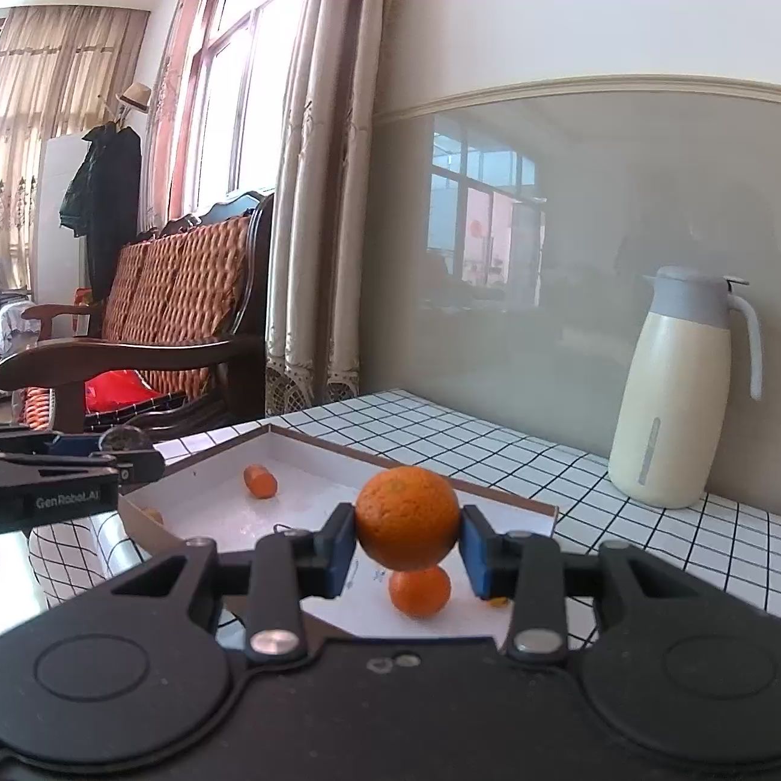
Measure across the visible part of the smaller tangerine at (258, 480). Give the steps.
True size ≈ 4.0 cm
Edge pixels: (245, 467), (273, 496)
Size in pixels = √((273 - 245)² + (496 - 467)²) = 40 px
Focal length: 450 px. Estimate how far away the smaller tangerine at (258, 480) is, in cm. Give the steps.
Depth = focal length × true size / size in pixels = 450 × 4.0 / 40 = 45.0 cm
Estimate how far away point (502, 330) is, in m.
0.691
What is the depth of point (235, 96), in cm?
134.4
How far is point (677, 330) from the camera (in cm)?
41.7
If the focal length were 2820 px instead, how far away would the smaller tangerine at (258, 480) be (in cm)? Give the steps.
Depth = focal length × true size / size in pixels = 2820 × 4.0 / 40 = 282.0 cm
